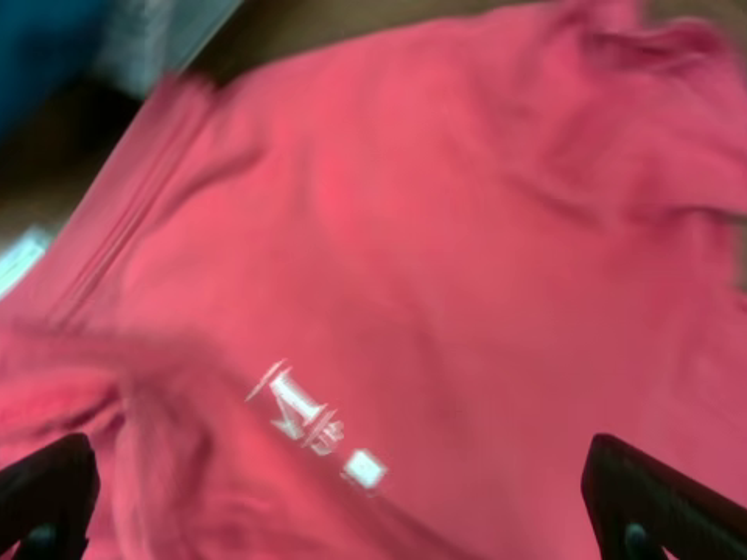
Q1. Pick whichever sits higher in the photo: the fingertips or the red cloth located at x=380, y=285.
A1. The red cloth located at x=380, y=285.

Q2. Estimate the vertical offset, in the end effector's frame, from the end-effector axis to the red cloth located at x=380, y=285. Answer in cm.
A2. 3.1 cm down.

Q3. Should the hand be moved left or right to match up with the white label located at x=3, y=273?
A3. Left.

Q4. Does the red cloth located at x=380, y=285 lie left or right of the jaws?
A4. Right.

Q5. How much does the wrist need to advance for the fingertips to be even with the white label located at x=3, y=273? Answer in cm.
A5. 10.2 cm.

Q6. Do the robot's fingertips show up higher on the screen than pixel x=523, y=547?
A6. Yes.

